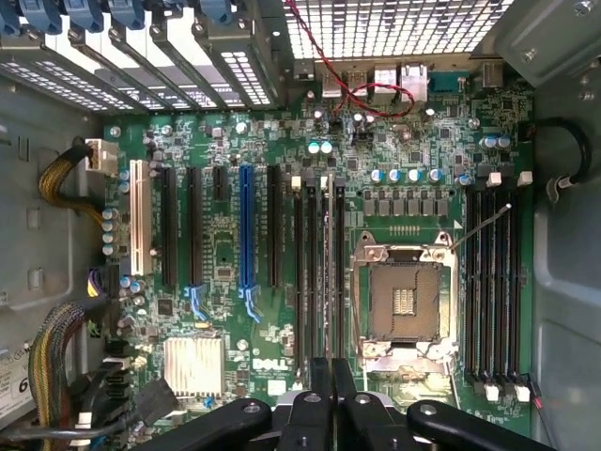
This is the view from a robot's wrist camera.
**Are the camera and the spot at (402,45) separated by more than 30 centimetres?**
no

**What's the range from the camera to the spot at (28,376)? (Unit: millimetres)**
211 millimetres

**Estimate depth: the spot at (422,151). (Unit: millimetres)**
270 millimetres

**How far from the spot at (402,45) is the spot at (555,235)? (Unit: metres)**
0.160 metres

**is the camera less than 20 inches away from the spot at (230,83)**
yes

